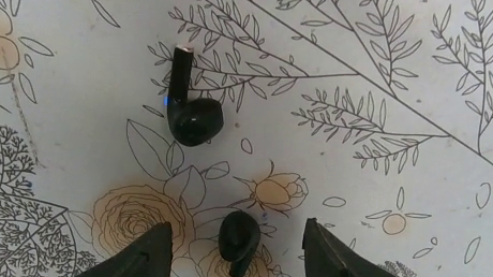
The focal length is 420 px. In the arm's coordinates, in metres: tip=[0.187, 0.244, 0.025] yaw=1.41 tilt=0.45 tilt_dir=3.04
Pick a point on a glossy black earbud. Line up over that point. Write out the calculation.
Glossy black earbud: at (239, 230)
Where the gripper would land: (238, 219)
Gap right in the image ~ 0.001 m
Gap up in the image ~ -0.004 m
Image right, in the arm's axes = (cos(yaw), sin(yaw)) = (cos(1.41), sin(1.41)) = (0.160, 0.987)
Image up, in the arm's axes = (-sin(yaw), cos(yaw)) = (-0.987, 0.160)
Move = gap right * image right + gap up * image up = 0.001 * (0.160, 0.987) + (-0.004) * (-0.987, 0.160) = (0.004, 0.000) m
Goal = tip + move = (0.187, 0.244) + (0.004, 0.000) = (0.191, 0.244) m
Length of the move = sqrt(0.004**2 + 0.000**2) = 0.004 m
Already lined up (within 0.02 m)? 0.004 < 0.02, so yes
